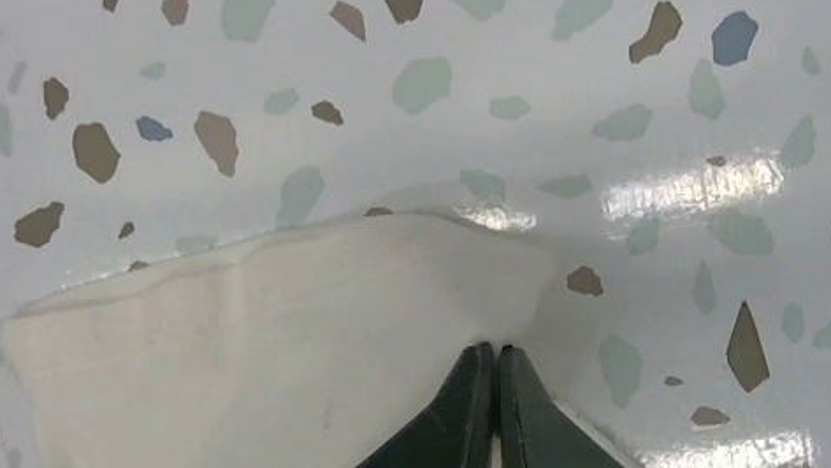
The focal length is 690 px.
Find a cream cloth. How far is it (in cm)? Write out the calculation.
Location: (274, 354)
Edges: (35, 423), (541, 292)
Size in pixels = sqrt((541 - 35)**2 + (423 - 292)**2) = 523 px
True size ~ 17.3 cm
Distance = focal length * true size / size in pixels = 690 * 17.3 / 523 = 22.8 cm
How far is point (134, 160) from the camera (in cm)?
21.4
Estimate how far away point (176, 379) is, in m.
0.221
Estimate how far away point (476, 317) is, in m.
0.212
